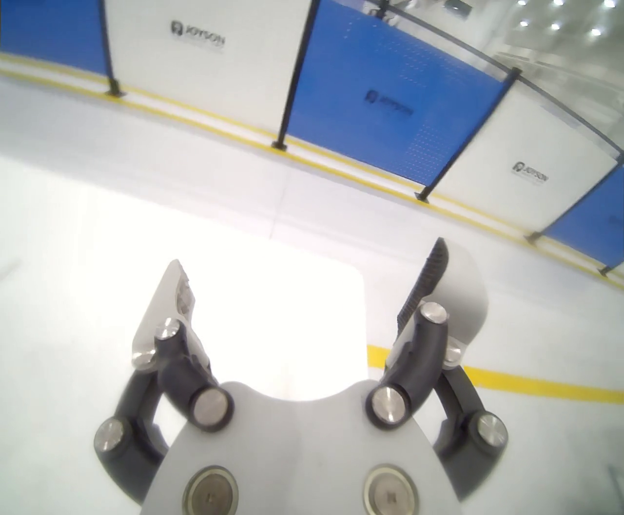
Q: Can you tell if pixel <382, 196> is more than 0.9 m away from the camera? True or false?
A: True
Q: What distance separates pixel <402, 282> from the camera?
A: I'd estimate 1.44 m.
Q: Guess how far pixel <392, 84> is from the lens.
A: Pixel <392, 84> sits about 1.69 m away.
Q: I need to know which of pixel <83, 214> and pixel <516, 139> is farther from the camera.
A: My answer is pixel <516, 139>.
Q: Could you work out the distance between pixel <516, 139> and pixel <402, 282>?
A: It's about 1.66 m.
Q: i need the depth for pixel <250, 150>
A: The depth is 1.85 m.
